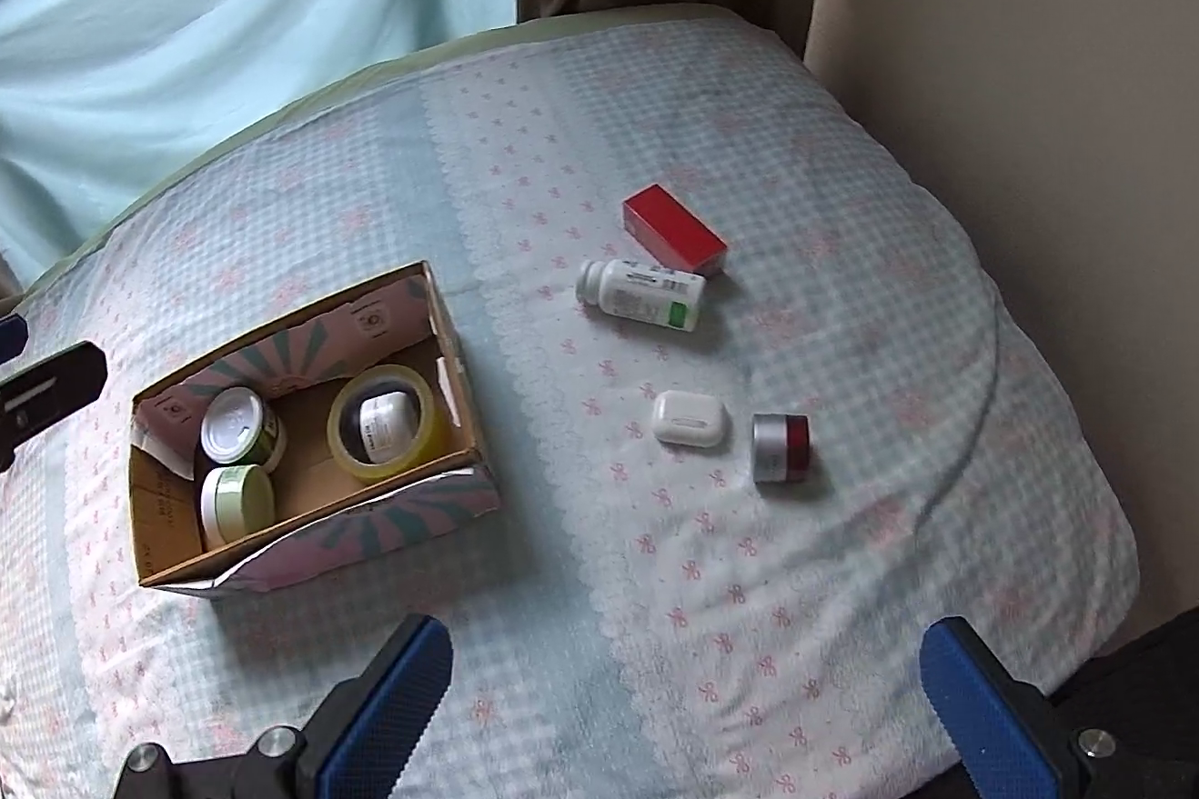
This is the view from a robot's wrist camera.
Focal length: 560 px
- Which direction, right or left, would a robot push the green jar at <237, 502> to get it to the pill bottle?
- Right.
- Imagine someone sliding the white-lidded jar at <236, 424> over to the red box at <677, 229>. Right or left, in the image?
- Right.
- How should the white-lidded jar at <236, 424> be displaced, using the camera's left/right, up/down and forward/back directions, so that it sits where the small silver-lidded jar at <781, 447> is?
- Right 43.9 centimetres, down 2.1 centimetres, forward 4.8 centimetres.
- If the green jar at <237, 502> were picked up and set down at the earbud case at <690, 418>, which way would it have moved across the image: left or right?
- Right.
